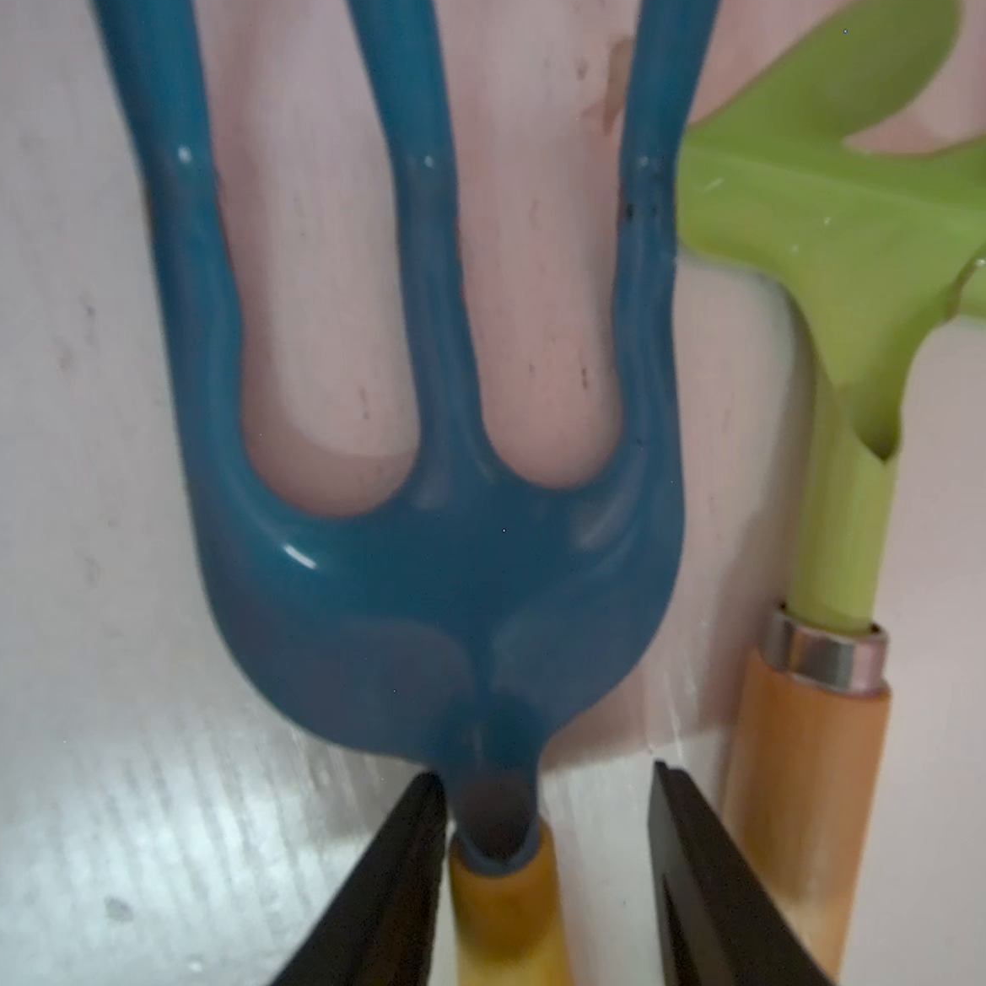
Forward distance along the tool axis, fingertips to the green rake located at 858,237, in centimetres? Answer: 3.3 centimetres along the approach axis.
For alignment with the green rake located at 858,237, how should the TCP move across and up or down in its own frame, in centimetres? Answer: It's 4.7 centimetres right and 8.0 centimetres up.
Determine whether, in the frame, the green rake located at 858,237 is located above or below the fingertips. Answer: In the frame, the green rake located at 858,237 is above the fingertips.
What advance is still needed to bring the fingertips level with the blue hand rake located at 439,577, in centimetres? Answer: 0.7 centimetres or so.
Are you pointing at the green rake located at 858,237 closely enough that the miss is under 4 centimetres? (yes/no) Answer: No
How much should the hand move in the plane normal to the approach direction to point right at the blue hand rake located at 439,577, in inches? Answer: Go 0.7 inches left and 1.5 inches up.
